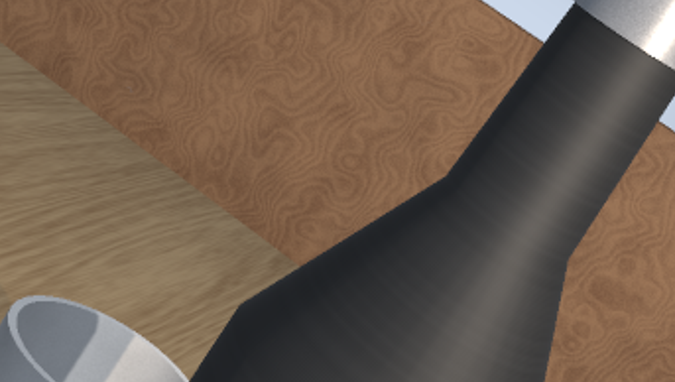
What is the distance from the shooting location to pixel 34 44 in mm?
1093

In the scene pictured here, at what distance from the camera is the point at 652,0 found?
30.9 centimetres

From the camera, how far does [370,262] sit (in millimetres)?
326

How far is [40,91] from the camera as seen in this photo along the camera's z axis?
1054mm

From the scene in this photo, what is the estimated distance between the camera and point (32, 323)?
537mm

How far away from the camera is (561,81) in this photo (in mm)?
317

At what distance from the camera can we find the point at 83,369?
55.7 centimetres

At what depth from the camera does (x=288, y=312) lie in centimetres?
32.9

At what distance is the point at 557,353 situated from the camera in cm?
101.0
